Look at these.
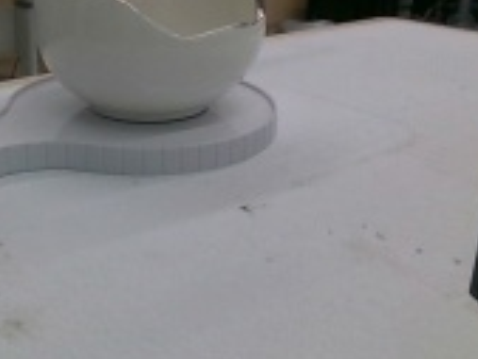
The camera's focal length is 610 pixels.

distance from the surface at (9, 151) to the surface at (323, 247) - 6.2 inches
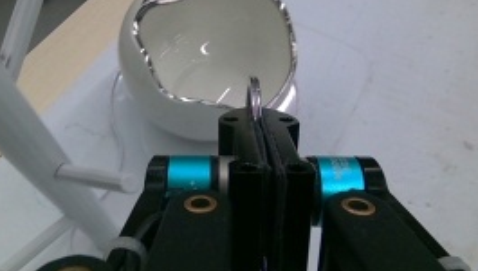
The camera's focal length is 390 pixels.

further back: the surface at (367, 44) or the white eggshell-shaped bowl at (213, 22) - the surface at (367, 44)
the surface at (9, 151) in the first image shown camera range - 11.7 inches
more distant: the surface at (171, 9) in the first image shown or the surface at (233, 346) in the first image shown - the surface at (171, 9) in the first image shown
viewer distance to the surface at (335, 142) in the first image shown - 14.5 inches
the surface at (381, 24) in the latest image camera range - 16.4 inches
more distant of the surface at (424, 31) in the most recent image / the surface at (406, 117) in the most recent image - the surface at (424, 31) in the most recent image
